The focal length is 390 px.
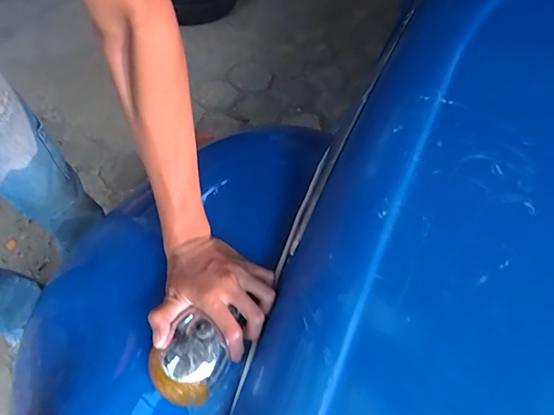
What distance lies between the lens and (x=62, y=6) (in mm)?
1791

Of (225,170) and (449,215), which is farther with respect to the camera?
(225,170)

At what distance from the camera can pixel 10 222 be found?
1215 millimetres

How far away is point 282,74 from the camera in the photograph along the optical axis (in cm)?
187.1

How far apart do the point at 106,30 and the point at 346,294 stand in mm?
305

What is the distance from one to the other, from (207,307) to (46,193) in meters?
0.49

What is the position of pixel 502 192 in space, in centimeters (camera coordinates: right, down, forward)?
(20.7, -1.5, 38.3)

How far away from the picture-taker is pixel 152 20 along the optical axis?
11.59 inches

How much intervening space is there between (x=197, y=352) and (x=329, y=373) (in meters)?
0.13

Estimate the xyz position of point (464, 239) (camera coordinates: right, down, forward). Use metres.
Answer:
(0.165, 0.028, 0.368)

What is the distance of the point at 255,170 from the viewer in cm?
70.9

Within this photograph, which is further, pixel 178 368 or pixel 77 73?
pixel 77 73

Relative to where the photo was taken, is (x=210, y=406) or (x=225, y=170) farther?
(x=225, y=170)

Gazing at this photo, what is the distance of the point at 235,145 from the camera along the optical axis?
29.15 inches

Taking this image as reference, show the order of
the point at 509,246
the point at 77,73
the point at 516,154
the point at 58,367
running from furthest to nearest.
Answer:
the point at 77,73 > the point at 58,367 > the point at 516,154 > the point at 509,246

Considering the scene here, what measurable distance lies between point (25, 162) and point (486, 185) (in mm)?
677

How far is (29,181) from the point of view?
0.66m

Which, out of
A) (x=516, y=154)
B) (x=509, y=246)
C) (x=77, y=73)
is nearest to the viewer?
(x=509, y=246)

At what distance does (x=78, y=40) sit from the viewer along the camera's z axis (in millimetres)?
1808

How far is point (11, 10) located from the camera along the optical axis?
1.72 metres

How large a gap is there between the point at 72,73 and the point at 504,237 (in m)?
1.96

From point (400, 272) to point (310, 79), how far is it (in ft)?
5.30

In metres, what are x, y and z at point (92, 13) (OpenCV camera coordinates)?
(-0.144, -0.151, 0.286)
